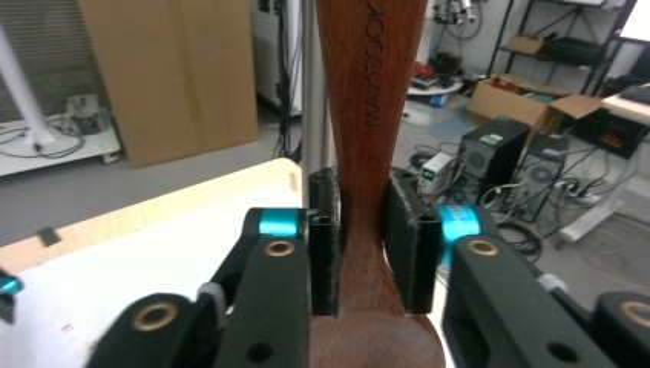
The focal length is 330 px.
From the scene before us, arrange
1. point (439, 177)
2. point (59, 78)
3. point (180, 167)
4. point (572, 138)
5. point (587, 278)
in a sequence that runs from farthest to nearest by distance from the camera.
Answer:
point (572, 138), point (59, 78), point (180, 167), point (439, 177), point (587, 278)

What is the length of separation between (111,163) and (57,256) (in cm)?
159.2

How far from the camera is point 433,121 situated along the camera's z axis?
8.402 feet

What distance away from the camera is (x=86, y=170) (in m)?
1.774

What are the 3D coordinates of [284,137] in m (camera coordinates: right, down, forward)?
(-0.204, -0.231, 1.678)

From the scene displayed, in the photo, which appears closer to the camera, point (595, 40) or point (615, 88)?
point (615, 88)

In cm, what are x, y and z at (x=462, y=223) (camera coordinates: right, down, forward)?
(3.3, 1.0, 8.0)

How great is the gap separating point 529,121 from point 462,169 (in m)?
0.939

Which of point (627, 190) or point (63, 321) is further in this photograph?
point (627, 190)

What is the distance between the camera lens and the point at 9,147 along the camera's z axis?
176.2 cm

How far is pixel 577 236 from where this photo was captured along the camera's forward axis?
4.668ft

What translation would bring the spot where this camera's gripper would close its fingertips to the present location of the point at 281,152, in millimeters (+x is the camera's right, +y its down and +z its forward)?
(-243, -171, 1680)

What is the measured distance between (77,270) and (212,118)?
1561mm

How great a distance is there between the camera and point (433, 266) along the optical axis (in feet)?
0.250

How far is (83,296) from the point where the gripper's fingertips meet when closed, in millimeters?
464

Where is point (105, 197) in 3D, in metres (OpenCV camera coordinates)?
(-1.069, 0.067, 1.609)

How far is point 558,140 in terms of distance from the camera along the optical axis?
1589 millimetres

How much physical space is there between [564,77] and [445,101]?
0.887 metres

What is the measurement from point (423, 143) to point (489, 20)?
153.4 cm

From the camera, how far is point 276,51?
213.8 centimetres

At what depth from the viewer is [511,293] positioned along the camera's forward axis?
5.3cm

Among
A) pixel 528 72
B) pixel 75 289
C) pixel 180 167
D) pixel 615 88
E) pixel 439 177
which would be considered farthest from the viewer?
pixel 528 72

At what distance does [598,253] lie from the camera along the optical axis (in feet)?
4.721

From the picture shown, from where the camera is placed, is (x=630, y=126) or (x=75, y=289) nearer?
(x=75, y=289)

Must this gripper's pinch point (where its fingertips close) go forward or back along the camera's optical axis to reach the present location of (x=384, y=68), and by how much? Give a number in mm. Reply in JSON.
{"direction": "back", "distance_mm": 38}

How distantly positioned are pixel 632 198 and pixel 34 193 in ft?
10.088

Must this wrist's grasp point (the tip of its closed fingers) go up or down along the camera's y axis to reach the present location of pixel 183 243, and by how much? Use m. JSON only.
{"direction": "down", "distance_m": 0.085}
